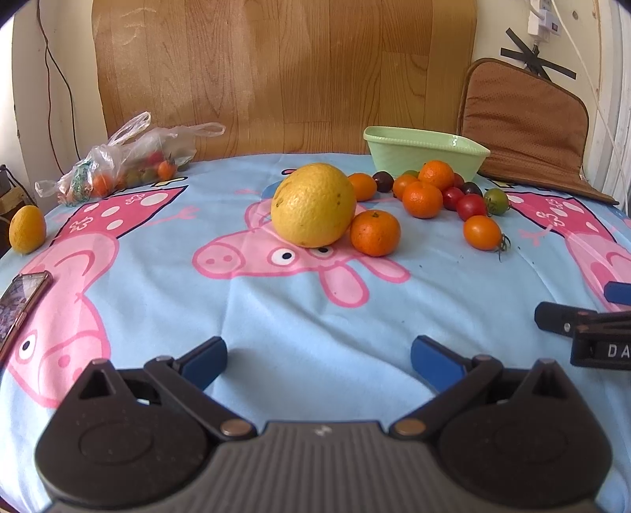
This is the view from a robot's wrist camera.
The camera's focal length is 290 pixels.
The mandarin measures 3.7 centimetres across.
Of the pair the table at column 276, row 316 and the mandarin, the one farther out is the mandarin.
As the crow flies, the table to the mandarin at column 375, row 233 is 8.7 centimetres.
